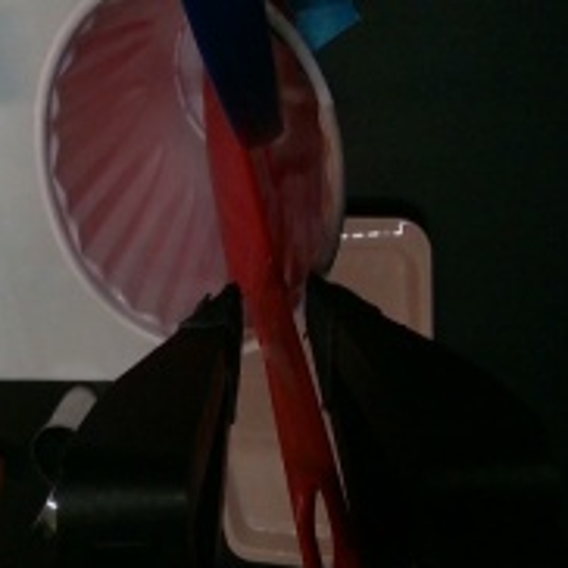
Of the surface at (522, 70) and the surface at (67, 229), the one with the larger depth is the surface at (522, 70).
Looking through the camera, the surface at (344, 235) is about 0.281 m away.
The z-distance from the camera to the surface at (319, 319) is 0.129 m.
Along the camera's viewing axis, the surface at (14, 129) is 0.270 m out.
